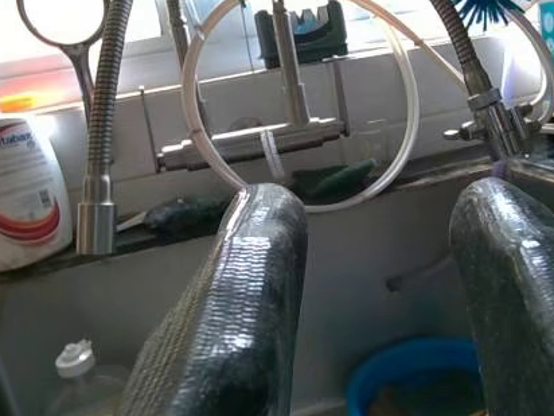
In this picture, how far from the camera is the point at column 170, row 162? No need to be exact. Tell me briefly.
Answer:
Estimated at 51 cm.
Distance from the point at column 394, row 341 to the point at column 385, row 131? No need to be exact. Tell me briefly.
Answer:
Around 23 cm, point to point.
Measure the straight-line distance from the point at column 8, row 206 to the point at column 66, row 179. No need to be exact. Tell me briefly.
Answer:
Somewhere around 7 cm.
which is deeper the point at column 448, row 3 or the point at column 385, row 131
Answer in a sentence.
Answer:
The point at column 385, row 131 lies farther out.
